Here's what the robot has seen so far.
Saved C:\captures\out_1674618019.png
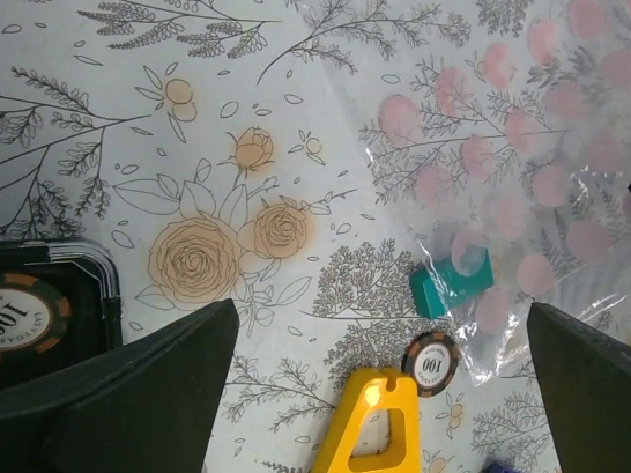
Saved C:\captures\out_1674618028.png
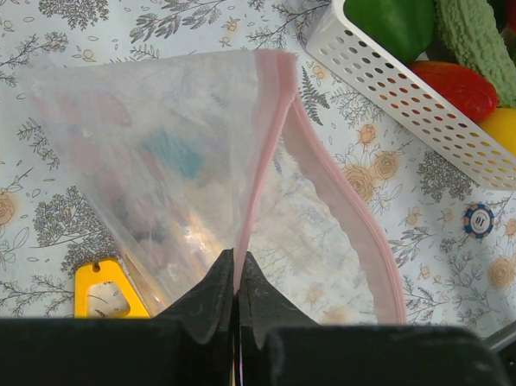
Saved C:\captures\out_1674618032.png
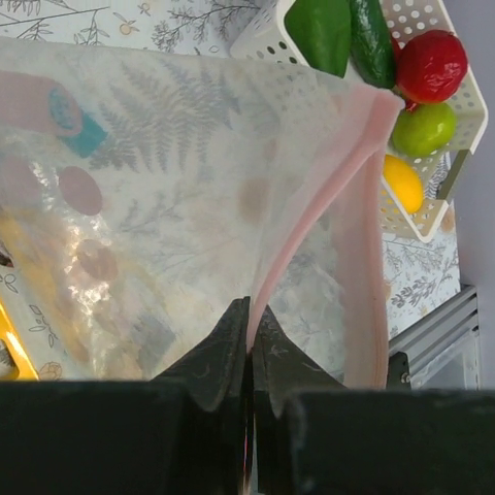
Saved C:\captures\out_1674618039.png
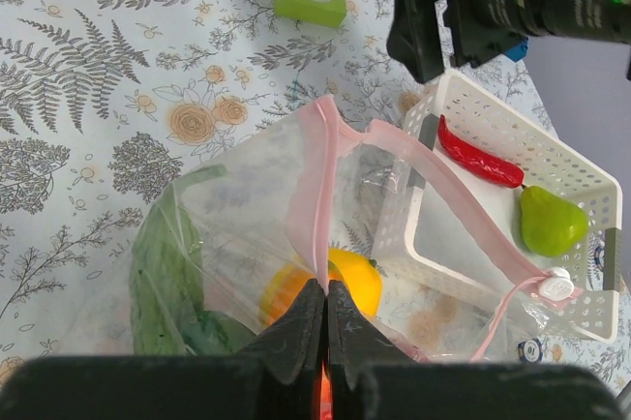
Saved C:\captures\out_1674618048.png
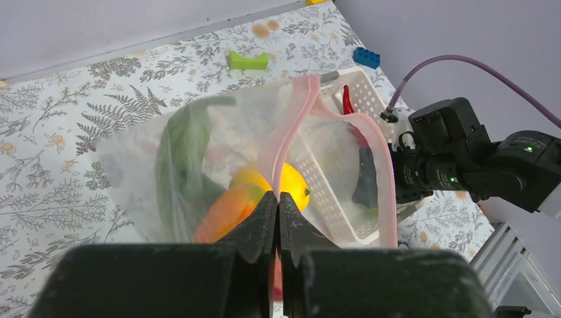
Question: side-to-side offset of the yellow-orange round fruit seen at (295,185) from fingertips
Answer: 1 centimeter right

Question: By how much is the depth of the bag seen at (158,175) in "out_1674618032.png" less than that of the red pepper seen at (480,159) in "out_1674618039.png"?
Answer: 18 centimeters

